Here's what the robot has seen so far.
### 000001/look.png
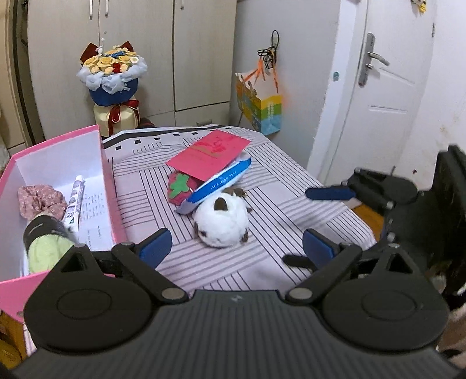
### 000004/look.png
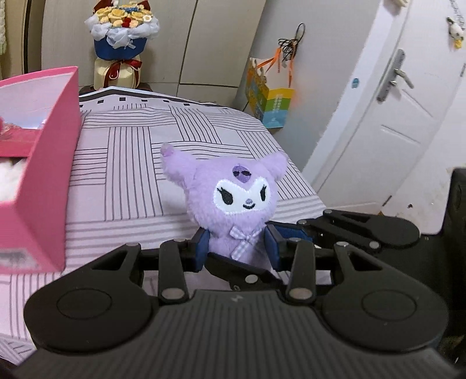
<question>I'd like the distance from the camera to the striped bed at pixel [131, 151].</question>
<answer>31.2 centimeters</answer>
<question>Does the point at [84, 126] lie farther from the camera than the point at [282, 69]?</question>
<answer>no</answer>
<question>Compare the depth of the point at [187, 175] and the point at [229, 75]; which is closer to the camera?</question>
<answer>the point at [187, 175]</answer>
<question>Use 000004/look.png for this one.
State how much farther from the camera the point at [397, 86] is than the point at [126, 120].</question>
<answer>23.6 centimeters</answer>
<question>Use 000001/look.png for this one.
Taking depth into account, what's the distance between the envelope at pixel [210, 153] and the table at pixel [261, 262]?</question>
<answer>21.9 centimeters</answer>
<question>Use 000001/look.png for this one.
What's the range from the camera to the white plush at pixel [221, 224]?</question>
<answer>26.9 centimeters</answer>
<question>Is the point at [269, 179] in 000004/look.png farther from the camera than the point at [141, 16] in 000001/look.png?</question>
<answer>no</answer>
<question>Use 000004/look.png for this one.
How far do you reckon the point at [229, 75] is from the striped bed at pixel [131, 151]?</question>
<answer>95.7 centimeters</answer>
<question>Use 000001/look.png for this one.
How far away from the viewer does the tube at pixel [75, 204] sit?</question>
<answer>30.8 centimeters</answer>
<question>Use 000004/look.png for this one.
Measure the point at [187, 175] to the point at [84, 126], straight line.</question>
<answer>30.3 centimeters</answer>
